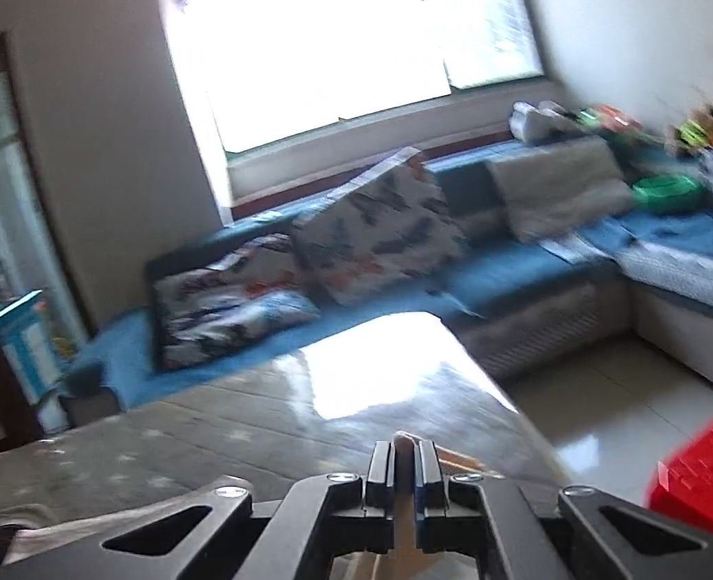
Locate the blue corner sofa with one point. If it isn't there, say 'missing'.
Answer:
(539, 267)
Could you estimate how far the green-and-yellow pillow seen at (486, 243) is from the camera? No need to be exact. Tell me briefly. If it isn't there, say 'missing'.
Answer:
missing
